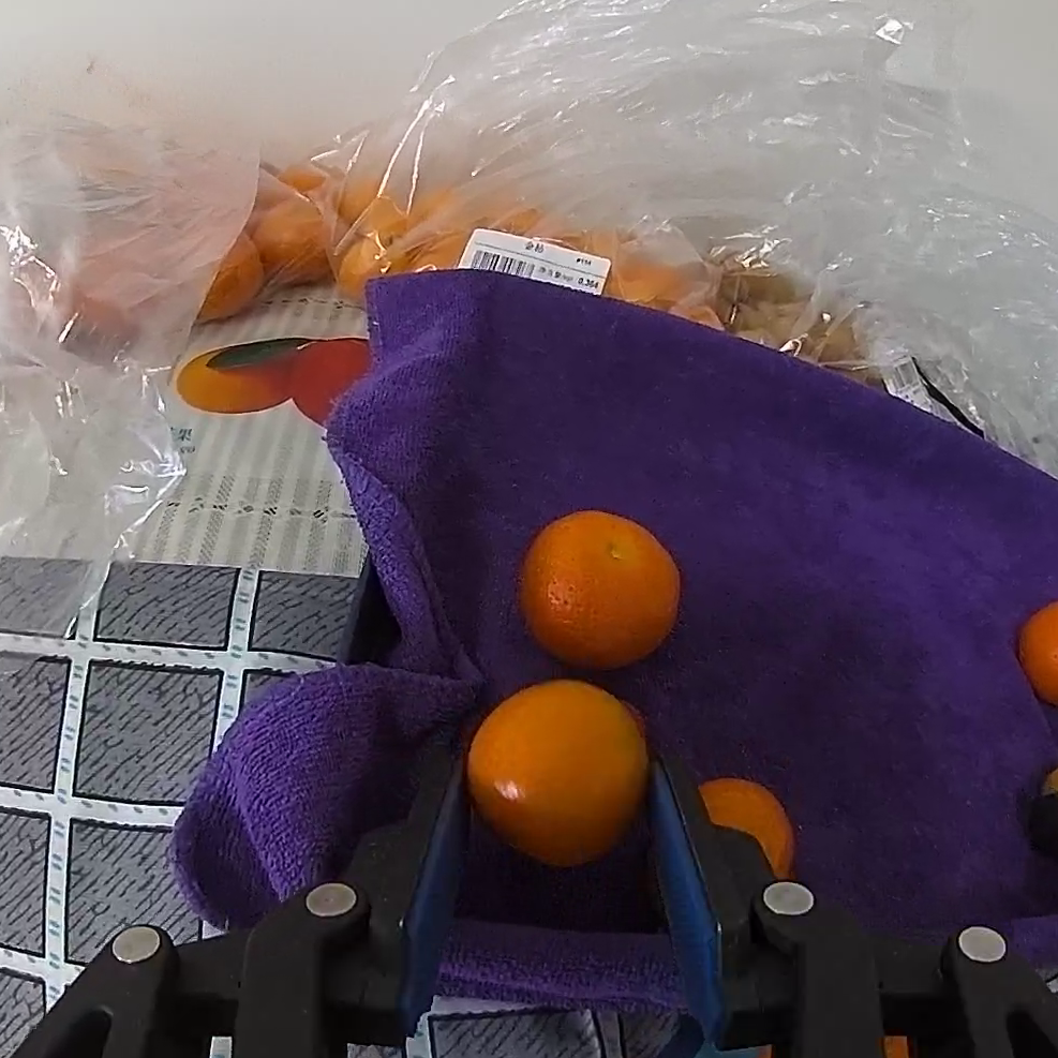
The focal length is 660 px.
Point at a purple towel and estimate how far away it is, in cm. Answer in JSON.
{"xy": [783, 529], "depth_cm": 21.7}
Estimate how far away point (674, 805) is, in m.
0.101
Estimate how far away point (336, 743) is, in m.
0.110
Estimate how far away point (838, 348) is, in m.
0.246
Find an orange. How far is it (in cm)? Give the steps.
Pixel: (556, 770)
Endpoints: (484, 719), (635, 820)
Span in pixels = √((635 - 484)² + (820 - 719)²) = 182 px
Actual span ≈ 3.1 cm
Depth = focal length · actual span / span in pixels = 660 · 3.1 / 182 = 11.2 cm
